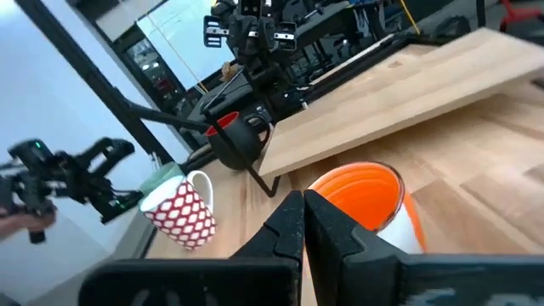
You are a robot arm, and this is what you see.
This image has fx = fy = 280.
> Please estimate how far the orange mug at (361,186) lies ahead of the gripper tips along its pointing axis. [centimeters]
~11.5 cm.
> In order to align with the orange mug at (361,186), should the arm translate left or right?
Right.
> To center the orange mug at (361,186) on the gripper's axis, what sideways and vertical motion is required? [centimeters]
6.1 cm right, 5.3 cm down.
